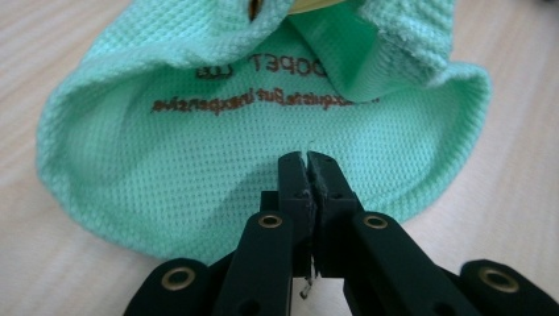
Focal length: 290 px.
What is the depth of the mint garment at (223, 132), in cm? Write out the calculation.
Real span ≈ 14.9 cm
Endpoints: (38, 132), (479, 132)
Apparent span = 479 - 38 = 441 px
Distance = focal length × real span / apparent span = 290 × 14.9 / 441 = 9.8 cm
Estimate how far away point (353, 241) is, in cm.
6.8
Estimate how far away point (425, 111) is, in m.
0.115
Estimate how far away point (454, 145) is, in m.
0.109
